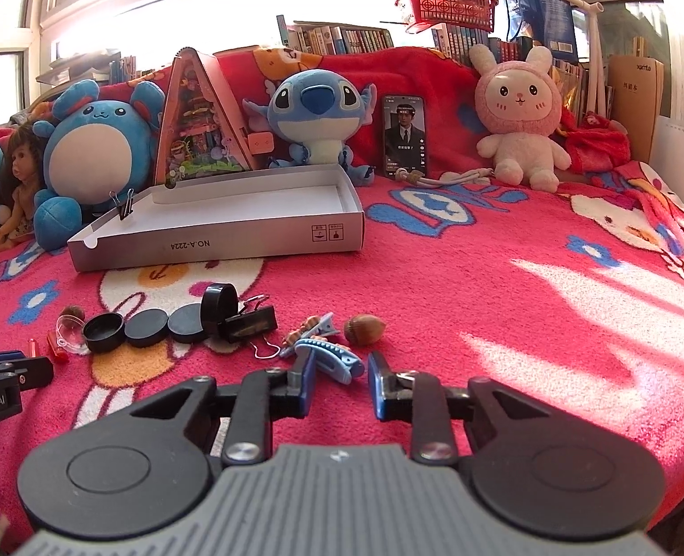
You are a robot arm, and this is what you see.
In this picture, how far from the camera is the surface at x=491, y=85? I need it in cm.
About 47.0 cm.

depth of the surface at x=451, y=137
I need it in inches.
It's roughly 21.9 in from the lens.

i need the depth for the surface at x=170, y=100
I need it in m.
0.393 m, roughly.

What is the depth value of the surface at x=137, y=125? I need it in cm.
40.8 cm from the camera.

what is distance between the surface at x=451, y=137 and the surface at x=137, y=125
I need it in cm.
About 54.5 cm, straight-line.

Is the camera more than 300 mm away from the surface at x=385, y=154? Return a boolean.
True

